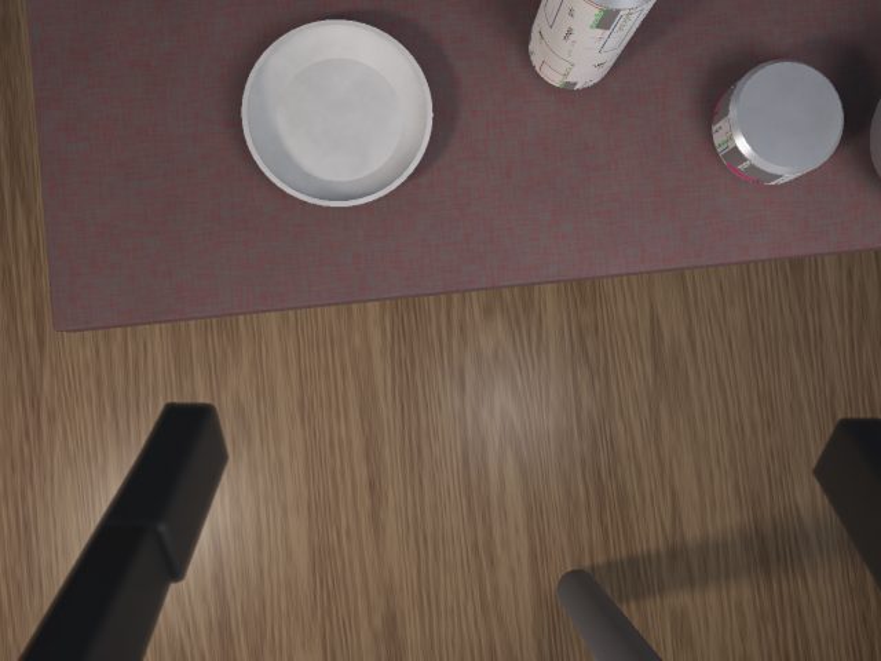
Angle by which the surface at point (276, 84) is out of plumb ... 64°
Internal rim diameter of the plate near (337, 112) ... 130 mm
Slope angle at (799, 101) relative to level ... 0°
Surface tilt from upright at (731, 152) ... 0°
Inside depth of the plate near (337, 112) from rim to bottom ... 14 mm
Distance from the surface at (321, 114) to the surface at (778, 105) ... 331 mm
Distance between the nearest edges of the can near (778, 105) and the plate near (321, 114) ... 213 mm
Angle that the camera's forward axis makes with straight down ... 4°
